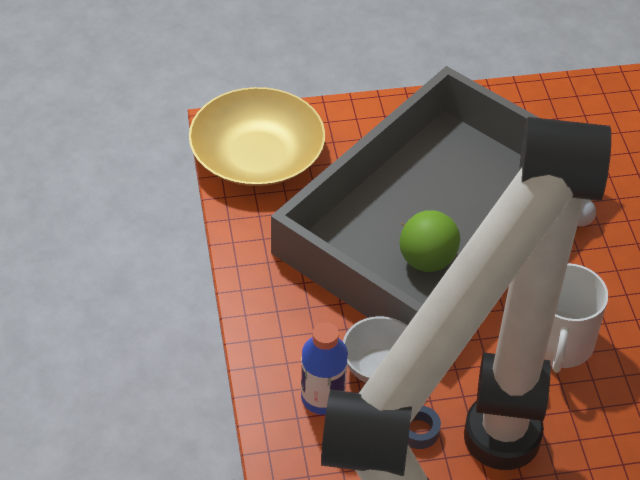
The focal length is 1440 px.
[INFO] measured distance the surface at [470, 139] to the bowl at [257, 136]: 0.30 m.
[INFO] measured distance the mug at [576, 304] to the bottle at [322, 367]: 0.37 m.
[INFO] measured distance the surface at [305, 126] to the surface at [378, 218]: 0.19 m.
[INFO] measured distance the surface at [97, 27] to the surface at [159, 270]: 0.75 m.
